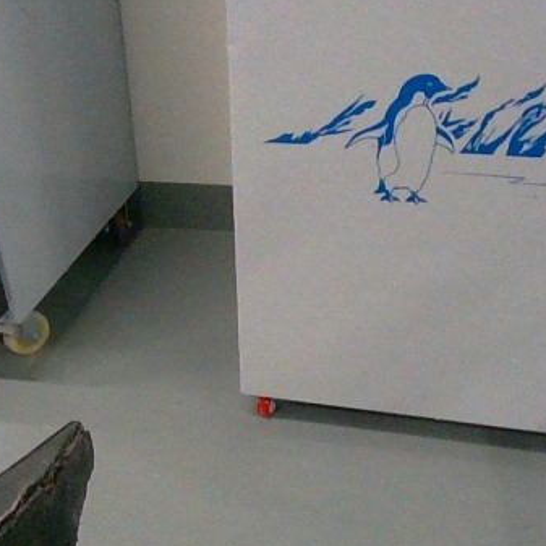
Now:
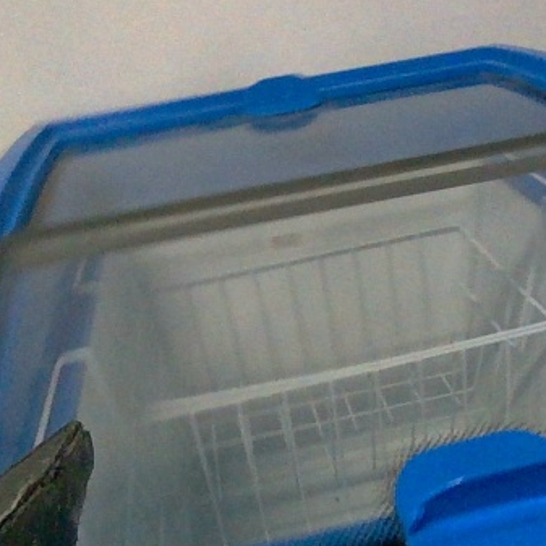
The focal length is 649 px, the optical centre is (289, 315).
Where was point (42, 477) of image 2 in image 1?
on the gripper
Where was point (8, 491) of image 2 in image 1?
on the gripper
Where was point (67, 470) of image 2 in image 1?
on the gripper
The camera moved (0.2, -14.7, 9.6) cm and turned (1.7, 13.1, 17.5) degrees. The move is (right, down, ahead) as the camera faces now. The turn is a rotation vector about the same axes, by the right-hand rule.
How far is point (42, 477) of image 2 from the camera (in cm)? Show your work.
In image 1: it moves with the camera, so can't triangulate
Depth by eye ≈ 8.4 cm
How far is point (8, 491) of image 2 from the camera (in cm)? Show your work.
In image 1: it moves with the camera, so can't triangulate
Depth by eye ≈ 8.1 cm
